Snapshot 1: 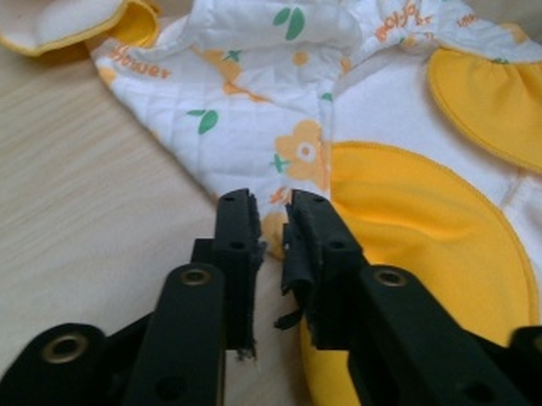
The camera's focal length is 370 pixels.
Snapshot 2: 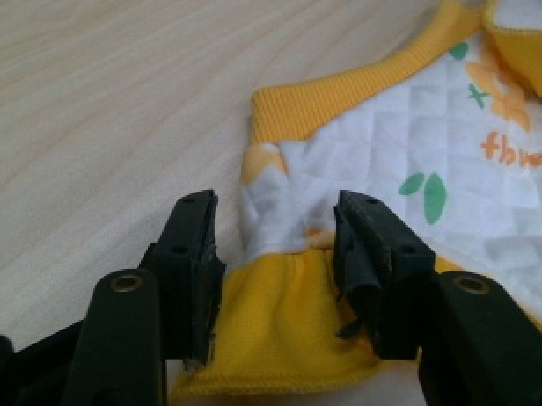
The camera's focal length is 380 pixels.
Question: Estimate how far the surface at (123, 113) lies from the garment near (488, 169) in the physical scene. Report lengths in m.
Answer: 0.120 m.

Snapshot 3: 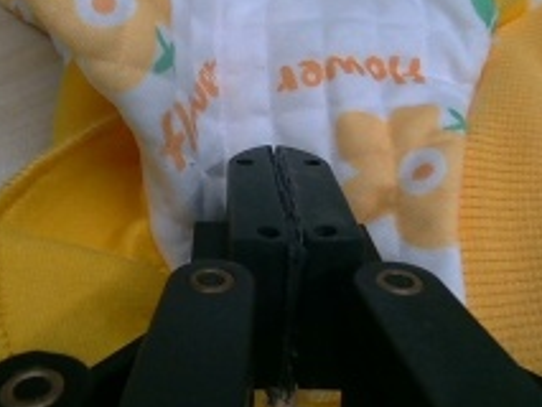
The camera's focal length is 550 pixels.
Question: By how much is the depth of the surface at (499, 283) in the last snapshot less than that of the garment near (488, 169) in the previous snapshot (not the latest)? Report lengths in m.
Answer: 0.031 m.

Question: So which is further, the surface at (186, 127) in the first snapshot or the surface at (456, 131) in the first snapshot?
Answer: The surface at (456, 131) in the first snapshot.

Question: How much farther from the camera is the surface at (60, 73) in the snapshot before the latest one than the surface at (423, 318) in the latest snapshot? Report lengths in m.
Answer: 0.068 m.

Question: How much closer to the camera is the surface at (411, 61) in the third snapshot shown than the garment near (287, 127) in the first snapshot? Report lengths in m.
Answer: 0.056 m.

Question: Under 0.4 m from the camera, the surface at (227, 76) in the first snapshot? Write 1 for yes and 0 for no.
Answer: 1

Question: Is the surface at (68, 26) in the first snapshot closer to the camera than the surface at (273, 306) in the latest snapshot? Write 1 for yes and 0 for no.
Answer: 0

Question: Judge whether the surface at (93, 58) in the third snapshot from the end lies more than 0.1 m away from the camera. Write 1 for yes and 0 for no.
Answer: 1

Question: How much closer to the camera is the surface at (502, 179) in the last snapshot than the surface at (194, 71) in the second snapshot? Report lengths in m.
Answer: 0.046 m.

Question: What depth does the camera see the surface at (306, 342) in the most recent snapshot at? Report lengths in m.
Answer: 0.078 m.

